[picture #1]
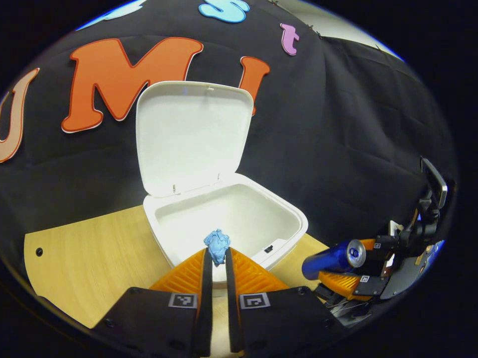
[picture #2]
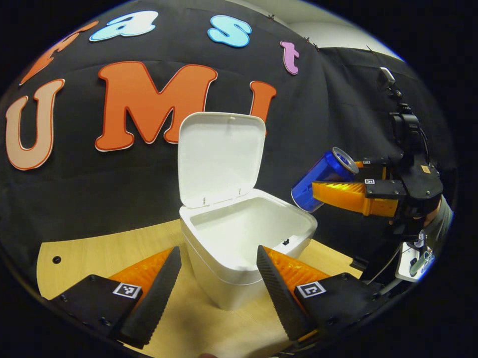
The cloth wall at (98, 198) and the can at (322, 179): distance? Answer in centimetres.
66.3 cm.

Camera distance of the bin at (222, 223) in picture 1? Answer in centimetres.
42.9 cm.

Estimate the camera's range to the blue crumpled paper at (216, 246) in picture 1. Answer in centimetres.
11.6 cm.

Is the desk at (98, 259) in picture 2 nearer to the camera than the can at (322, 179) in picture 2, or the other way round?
The can.

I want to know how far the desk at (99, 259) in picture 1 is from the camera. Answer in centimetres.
30.5 cm.

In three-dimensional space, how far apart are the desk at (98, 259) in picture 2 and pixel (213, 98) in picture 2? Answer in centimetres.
84.2 cm.

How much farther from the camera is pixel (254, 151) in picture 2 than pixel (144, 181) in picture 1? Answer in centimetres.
15.4 cm.

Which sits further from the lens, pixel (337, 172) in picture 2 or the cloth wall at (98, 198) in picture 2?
The cloth wall at (98, 198) in picture 2.

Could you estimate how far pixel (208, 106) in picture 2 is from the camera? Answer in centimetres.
52.6 cm.

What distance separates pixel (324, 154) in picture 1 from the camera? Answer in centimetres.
70.6 cm.

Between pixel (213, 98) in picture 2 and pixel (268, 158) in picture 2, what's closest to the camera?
Pixel (213, 98) in picture 2.

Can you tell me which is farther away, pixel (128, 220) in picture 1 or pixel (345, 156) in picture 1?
Pixel (345, 156) in picture 1.

